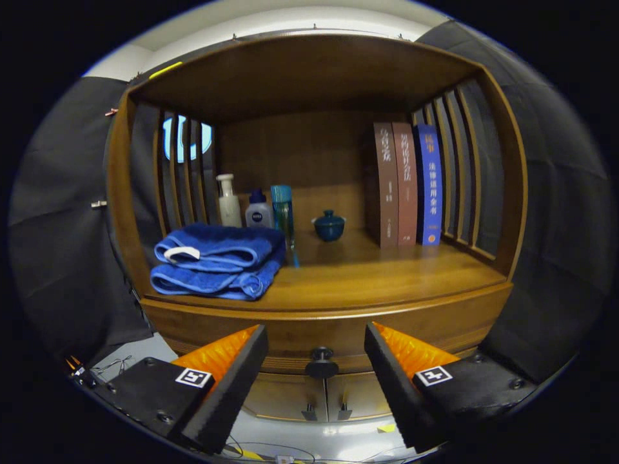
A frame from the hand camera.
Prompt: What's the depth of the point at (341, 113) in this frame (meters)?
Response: The point at (341, 113) has a depth from the camera of 0.472 m.

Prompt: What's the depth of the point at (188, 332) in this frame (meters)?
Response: The point at (188, 332) has a depth from the camera of 0.218 m.

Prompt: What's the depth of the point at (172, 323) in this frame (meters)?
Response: The point at (172, 323) has a depth from the camera of 0.217 m.

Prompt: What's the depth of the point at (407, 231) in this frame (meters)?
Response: The point at (407, 231) has a depth from the camera of 0.373 m.

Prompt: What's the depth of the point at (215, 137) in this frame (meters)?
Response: The point at (215, 137) has a depth from the camera of 0.484 m.

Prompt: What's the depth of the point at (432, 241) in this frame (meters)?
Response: The point at (432, 241) has a depth from the camera of 0.367 m.

